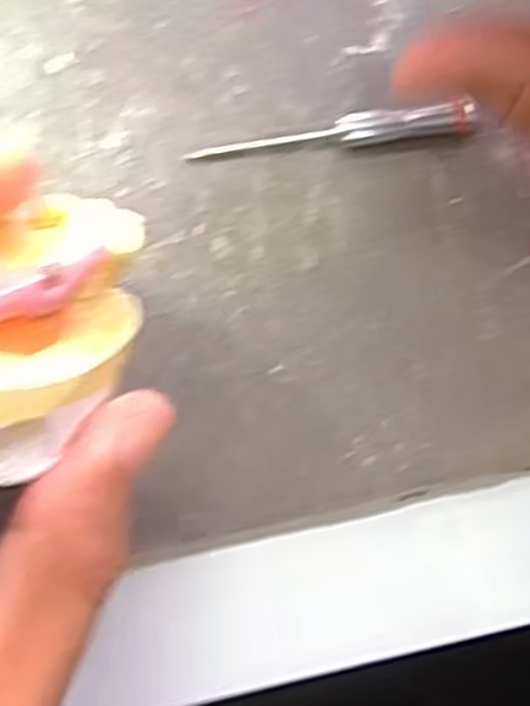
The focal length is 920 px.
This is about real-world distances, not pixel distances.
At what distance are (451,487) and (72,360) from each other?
0.272ft

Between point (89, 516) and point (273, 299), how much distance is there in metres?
0.063

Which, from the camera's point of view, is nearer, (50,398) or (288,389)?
(50,398)

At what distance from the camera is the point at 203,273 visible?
190mm

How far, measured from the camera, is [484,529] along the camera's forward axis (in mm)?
188

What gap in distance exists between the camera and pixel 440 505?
18.7 cm

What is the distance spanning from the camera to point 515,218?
18.9cm

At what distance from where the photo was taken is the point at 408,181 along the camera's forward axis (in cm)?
18.9

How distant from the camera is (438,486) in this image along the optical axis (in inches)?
7.34

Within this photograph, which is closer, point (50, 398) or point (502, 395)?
point (50, 398)

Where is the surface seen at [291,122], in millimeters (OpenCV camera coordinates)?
(6, -49, 191)

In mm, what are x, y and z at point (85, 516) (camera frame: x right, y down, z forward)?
(-27, 24, 145)

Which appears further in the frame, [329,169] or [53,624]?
[329,169]

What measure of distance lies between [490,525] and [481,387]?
0.027 metres

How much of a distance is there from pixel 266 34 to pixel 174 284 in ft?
0.192

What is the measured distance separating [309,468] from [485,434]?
3.6 cm

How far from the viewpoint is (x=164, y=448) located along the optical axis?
0.186 metres

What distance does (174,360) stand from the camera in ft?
0.615

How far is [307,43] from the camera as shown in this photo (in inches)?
7.60

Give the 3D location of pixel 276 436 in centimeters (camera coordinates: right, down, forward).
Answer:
(0.2, 1.6, 18.8)
